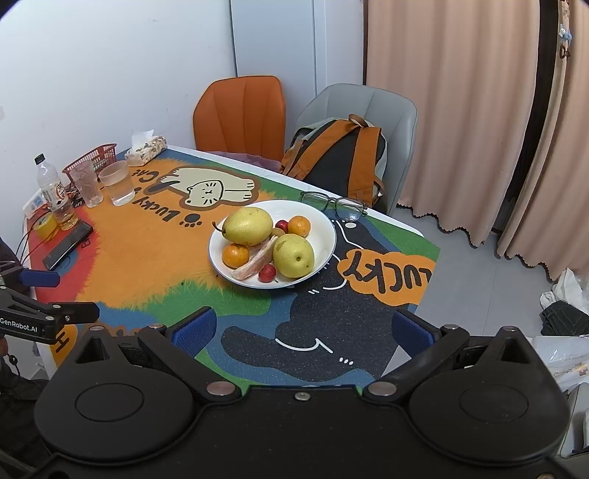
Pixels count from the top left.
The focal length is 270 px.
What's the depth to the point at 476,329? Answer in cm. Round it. 110 cm, roughly.
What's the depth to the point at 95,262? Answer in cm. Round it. 46 cm, roughly.
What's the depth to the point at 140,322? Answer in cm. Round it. 36 cm, roughly.
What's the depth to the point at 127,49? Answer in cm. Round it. 73 cm, roughly.
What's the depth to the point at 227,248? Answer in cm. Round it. 42 cm, roughly.
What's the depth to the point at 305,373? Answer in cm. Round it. 31 cm, roughly.
